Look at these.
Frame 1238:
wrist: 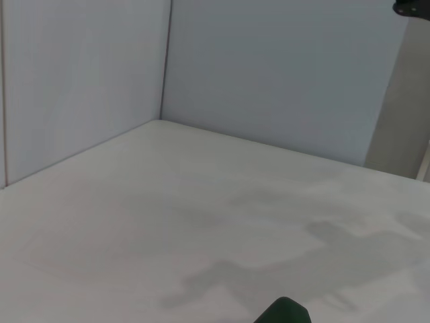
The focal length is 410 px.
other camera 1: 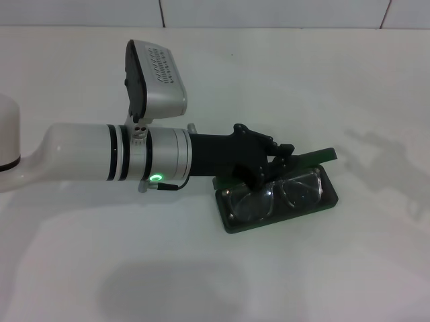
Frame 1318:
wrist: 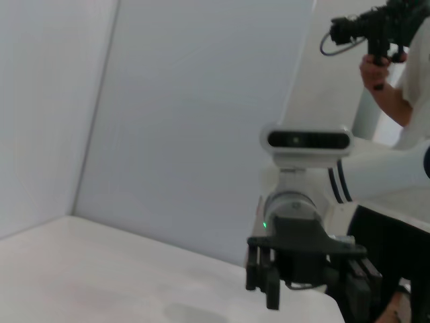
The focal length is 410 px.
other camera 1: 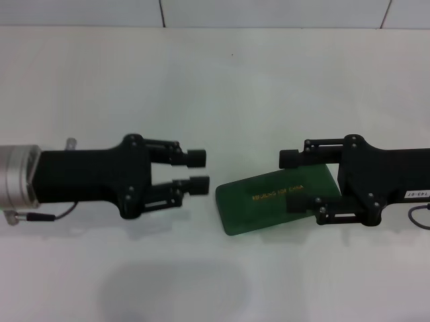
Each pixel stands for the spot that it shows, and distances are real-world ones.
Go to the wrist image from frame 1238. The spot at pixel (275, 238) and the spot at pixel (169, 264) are 13.8 centimeters apart.
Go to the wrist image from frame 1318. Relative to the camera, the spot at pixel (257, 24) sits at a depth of 81.6 centimeters.
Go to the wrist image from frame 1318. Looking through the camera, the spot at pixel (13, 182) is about 67.5 centimeters away.
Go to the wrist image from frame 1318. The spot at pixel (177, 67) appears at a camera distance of 83.5 centimeters.
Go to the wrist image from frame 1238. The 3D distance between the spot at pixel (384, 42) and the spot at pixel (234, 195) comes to 36.0 centimeters.
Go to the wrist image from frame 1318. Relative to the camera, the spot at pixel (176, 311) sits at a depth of 64.3 centimeters.
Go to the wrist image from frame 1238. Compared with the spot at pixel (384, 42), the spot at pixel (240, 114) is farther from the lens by 11.1 centimeters.
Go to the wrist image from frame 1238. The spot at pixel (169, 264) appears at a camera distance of 39.6 centimeters.
